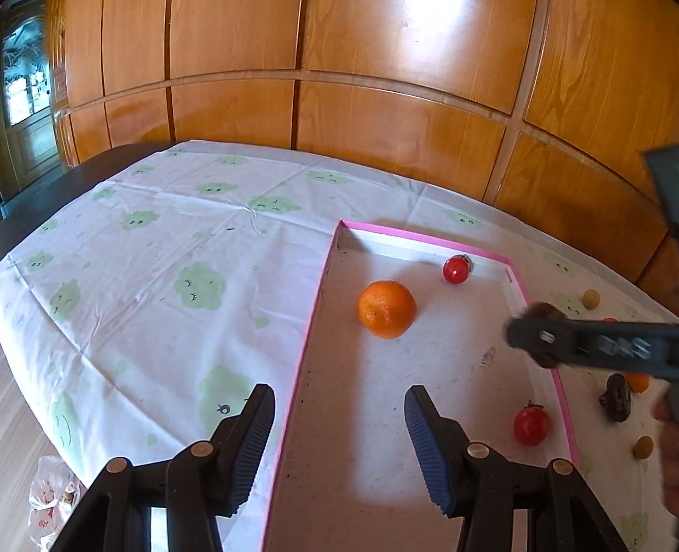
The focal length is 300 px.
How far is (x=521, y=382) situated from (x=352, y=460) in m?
0.151

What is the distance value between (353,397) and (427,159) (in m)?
0.436

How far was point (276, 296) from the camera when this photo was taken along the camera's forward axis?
0.243 meters

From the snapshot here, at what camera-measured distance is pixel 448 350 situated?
0.217 meters

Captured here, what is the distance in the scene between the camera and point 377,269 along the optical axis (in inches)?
11.01

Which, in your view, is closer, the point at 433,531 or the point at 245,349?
the point at 433,531

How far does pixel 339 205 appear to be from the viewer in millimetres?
374

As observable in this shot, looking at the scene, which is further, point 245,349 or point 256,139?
point 256,139

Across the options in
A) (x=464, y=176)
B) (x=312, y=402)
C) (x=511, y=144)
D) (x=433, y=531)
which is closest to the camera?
(x=433, y=531)

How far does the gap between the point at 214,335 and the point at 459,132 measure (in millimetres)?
462

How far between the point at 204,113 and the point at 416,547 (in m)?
0.790

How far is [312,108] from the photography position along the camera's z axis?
0.500m

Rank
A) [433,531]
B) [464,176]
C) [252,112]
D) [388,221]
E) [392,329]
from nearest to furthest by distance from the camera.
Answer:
[433,531], [392,329], [388,221], [464,176], [252,112]

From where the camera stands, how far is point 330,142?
529 millimetres

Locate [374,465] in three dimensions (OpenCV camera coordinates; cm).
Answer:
(2.0, 10.7, 14.6)

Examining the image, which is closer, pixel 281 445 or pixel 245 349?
pixel 281 445

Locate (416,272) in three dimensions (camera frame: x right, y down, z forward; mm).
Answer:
(74, -4, 284)

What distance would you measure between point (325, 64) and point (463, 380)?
0.526 m

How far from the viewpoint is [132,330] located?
201 mm

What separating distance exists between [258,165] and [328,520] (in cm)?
48.3

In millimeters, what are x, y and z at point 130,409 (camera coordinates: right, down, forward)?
(-140, 84, 151)

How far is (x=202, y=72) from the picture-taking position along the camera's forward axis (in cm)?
51.3

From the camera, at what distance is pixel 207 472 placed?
0.062 m
